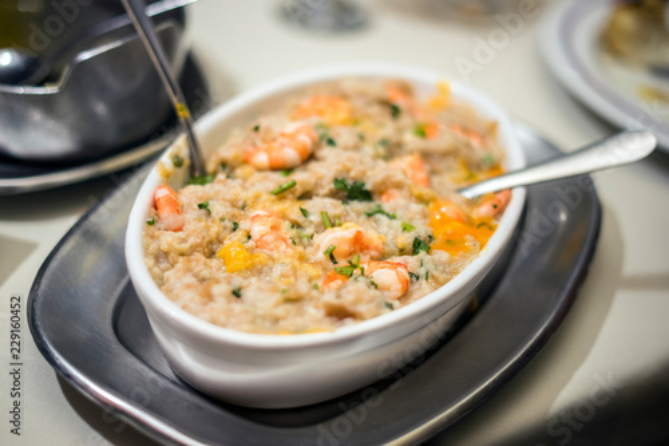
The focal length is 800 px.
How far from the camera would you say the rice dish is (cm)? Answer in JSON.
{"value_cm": 38.4}
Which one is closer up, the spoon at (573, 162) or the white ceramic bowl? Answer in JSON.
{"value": "white ceramic bowl"}
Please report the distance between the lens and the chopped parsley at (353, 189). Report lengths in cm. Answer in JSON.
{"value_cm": 39.9}
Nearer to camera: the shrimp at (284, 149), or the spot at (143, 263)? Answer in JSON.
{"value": "spot at (143, 263)"}
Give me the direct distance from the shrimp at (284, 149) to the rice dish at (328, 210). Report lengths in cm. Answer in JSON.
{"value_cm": 4.3}
